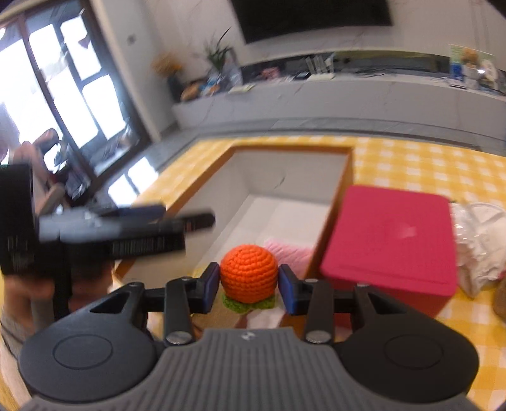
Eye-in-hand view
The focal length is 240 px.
Scanning the photo from the right edge inward, does the red lid at pixel (392, 239) show up earlier than the big dark television at pixel (262, 19)?

Yes.

Counting the red lid at pixel (392, 239) and the big dark television at pixel (262, 19), how many lie further right in the image than the big dark television at pixel (262, 19): one or none?

One.

Using top-left origin pixel coordinates, which of the big dark television at pixel (262, 19) or the crocheted orange ball at pixel (248, 268) has the minimum vertical coordinate?

The big dark television.

